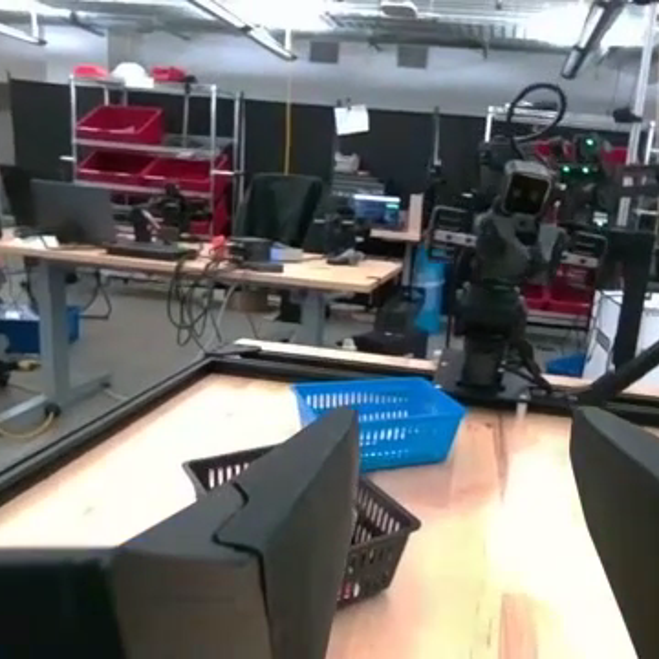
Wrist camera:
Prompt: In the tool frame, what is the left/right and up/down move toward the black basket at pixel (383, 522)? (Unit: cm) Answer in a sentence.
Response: Shift 3.3 centimeters left and 20.5 centimeters down.

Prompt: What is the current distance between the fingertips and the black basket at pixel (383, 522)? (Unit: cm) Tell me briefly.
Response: 32.0 centimeters away.

